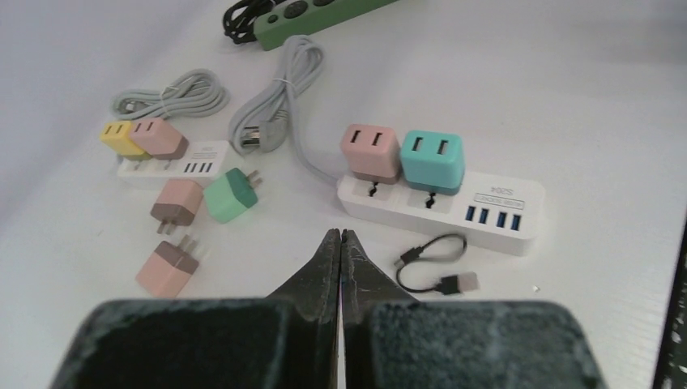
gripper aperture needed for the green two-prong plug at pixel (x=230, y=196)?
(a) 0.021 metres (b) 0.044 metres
b
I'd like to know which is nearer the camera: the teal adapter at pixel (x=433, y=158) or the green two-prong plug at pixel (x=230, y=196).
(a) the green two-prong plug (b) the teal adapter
b
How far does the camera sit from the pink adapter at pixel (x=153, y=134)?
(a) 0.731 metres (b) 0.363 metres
b
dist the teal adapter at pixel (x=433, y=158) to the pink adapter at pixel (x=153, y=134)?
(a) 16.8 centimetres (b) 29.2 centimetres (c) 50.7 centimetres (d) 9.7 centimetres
b
